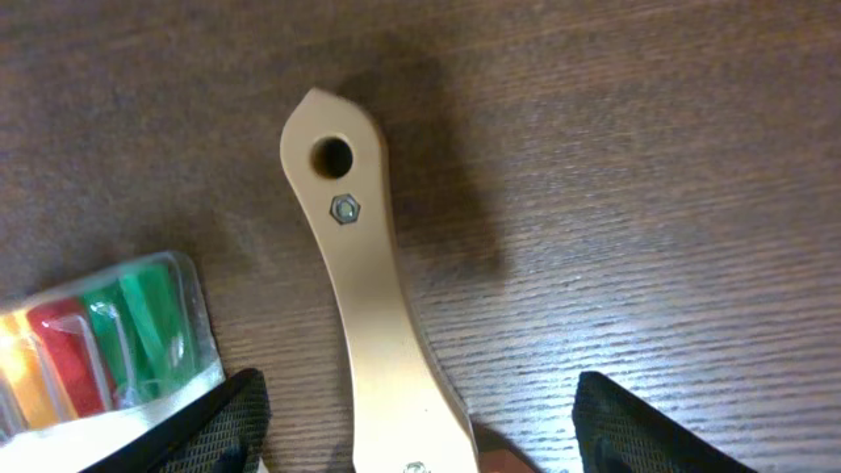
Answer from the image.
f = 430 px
Q: I need the approach-axis distance from the fingertips to the tan tool handle @ column 413, row 435.
A: 1.0 cm
Q: how much sideways and how much vertical for the gripper to target the tan tool handle @ column 413, row 435
A: left 0.1 cm / down 2.6 cm
